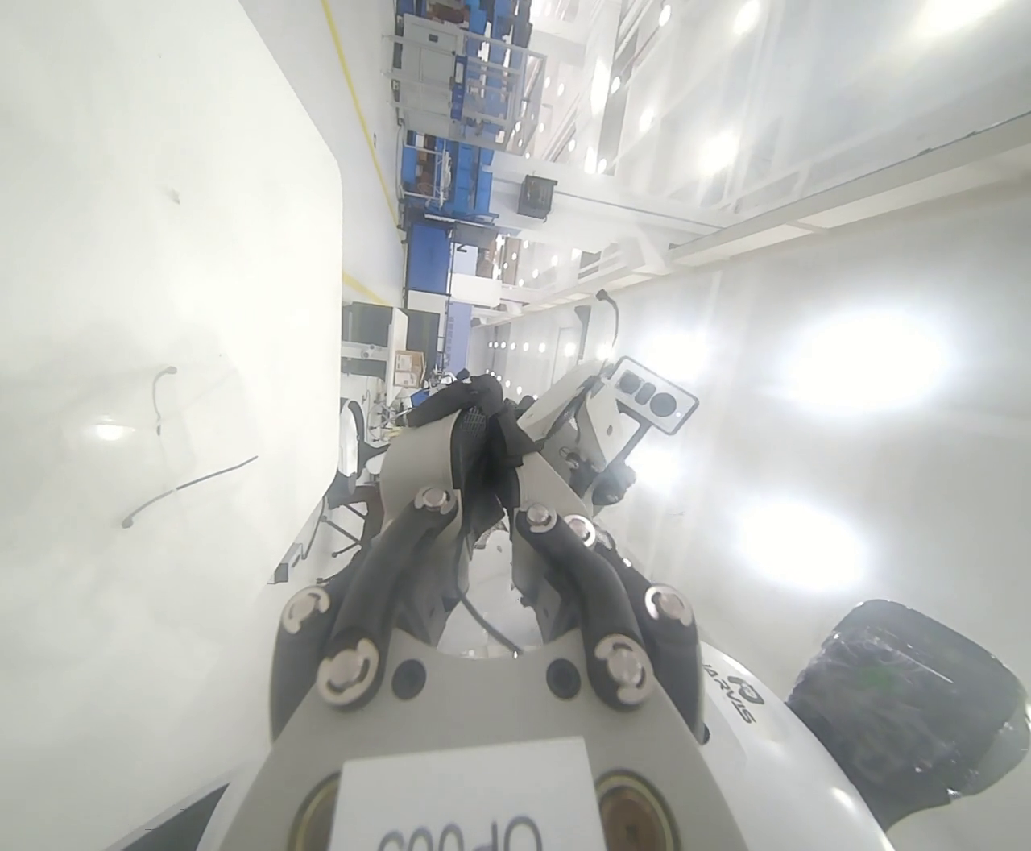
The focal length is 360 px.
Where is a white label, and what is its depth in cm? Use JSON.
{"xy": [527, 796], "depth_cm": 4.8}
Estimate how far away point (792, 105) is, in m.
3.483
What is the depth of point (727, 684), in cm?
39.6
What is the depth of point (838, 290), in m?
3.246
